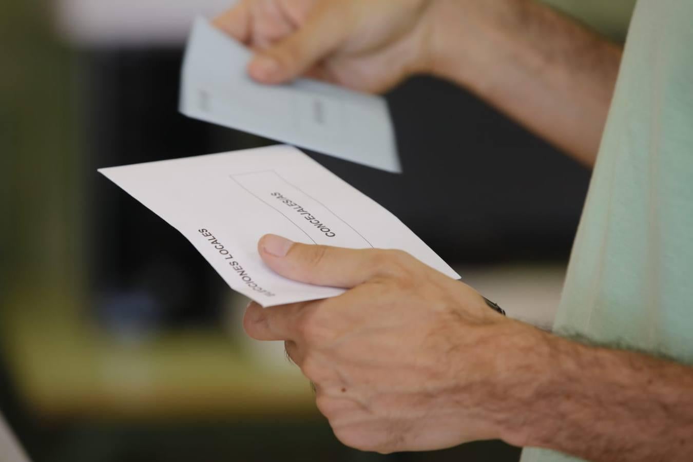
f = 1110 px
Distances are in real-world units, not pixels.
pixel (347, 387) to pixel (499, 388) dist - 7.2 cm
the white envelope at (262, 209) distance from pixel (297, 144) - 10.3 cm
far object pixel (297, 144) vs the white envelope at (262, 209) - Pixel (297, 144)
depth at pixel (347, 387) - 53.2 cm
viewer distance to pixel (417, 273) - 52.6 cm
